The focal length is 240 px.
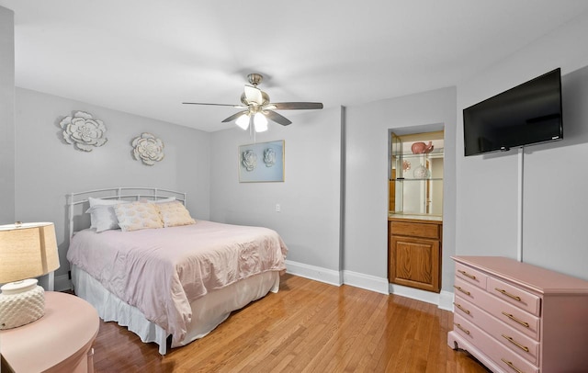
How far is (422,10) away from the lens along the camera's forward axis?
5.03 ft

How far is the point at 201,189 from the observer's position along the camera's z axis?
4.69 meters

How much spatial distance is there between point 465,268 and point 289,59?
2.28 meters

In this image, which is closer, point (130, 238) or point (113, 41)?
point (113, 41)

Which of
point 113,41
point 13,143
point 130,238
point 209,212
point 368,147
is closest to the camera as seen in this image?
point 13,143

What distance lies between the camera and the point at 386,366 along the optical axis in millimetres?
1801

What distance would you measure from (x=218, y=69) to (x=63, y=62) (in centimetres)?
137

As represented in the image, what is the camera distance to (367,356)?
74.7 inches

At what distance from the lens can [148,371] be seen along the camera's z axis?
173cm

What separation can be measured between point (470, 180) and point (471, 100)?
0.80 metres

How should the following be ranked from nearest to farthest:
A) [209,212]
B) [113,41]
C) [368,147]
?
1. [113,41]
2. [368,147]
3. [209,212]

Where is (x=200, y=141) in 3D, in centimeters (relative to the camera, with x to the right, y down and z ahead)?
(-179, -87, 465)

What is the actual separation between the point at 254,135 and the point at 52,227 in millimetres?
3158

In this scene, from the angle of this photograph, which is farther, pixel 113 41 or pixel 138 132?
pixel 138 132

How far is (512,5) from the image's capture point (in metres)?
1.49

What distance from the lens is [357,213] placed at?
327 centimetres

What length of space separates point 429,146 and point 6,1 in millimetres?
3941

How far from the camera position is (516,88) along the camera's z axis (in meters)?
1.81

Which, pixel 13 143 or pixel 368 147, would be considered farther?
pixel 368 147

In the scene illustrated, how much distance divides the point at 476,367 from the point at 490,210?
1.27 m

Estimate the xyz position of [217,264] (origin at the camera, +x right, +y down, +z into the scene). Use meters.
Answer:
(-0.71, 0.71, 2.23)

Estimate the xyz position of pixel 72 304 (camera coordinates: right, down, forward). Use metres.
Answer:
(-1.21, 0.64, 1.31)

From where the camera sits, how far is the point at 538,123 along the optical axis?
1.68m
